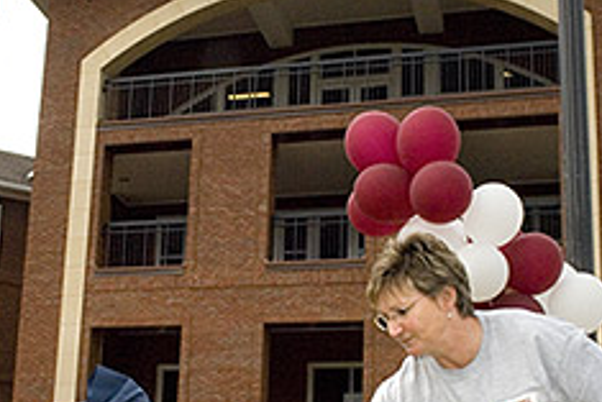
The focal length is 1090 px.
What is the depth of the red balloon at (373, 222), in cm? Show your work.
Edges: (346, 204), (399, 231)
Actual size ~ 37.2 cm
Apparent size = sqrt((399 - 346)**2 + (231 - 204)**2) = 59 px
Depth = focal length * actual size / apparent size = 1090 * 37.2 / 59 = 687.3 cm
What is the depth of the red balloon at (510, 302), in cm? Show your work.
Edges: (478, 304), (544, 309)
Actual size ~ 36.4 cm
Apparent size = sqrt((544 - 478)**2 + (309 - 304)**2) = 66 px
Depth = focal length * actual size / apparent size = 1090 * 36.4 / 66 = 601.2 cm
